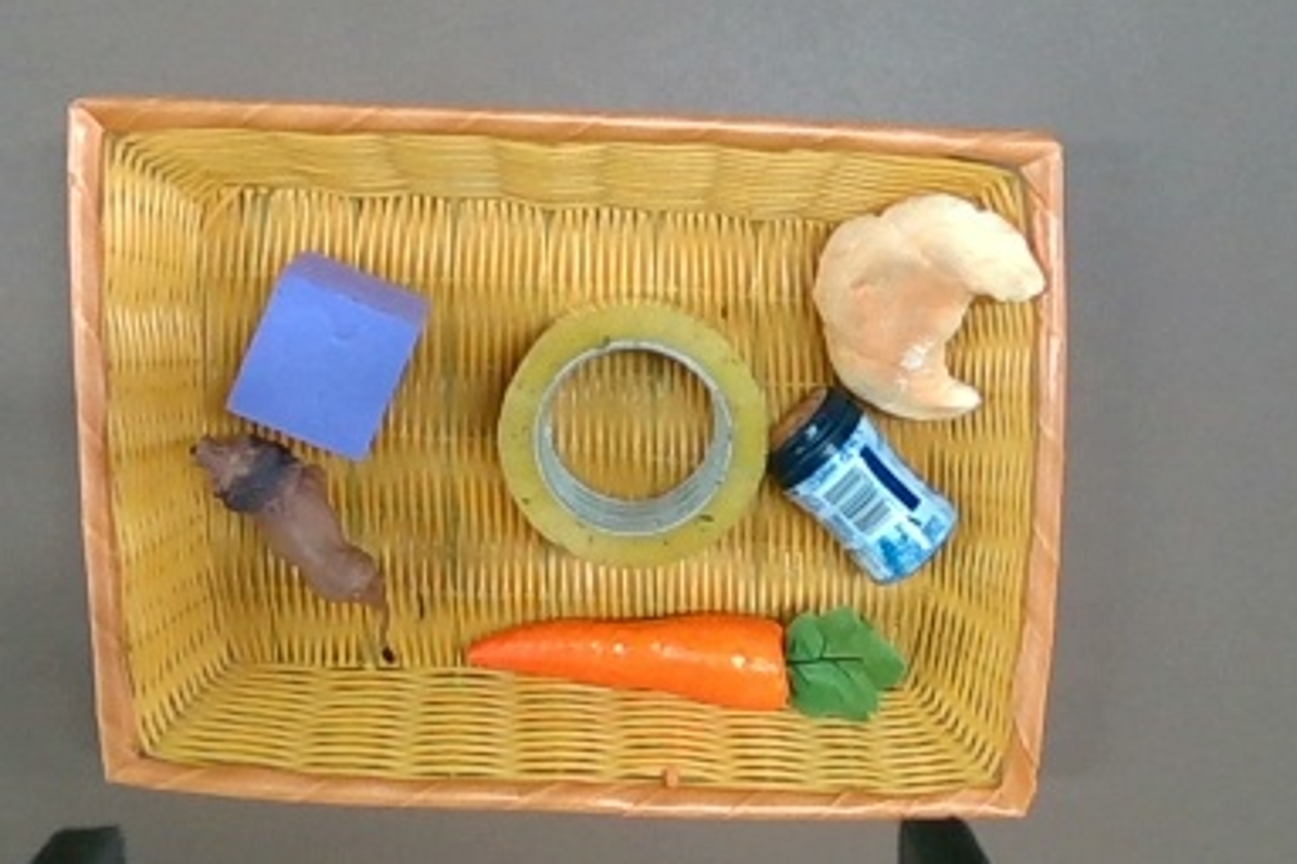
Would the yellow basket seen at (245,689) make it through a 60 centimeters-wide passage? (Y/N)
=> Y
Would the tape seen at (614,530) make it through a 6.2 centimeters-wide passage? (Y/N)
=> N
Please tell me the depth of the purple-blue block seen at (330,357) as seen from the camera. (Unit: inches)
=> The purple-blue block seen at (330,357) has a depth from the camera of 20.3 inches.
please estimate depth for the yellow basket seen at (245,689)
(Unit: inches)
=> In this image, the depth of the yellow basket seen at (245,689) is roughly 22.7 inches.
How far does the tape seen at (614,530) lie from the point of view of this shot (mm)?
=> The distance from the camera to the tape seen at (614,530) is 552 millimeters.
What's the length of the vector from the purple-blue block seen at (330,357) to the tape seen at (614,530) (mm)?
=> The vector from the purple-blue block seen at (330,357) to the tape seen at (614,530) has a length of 138 millimeters.
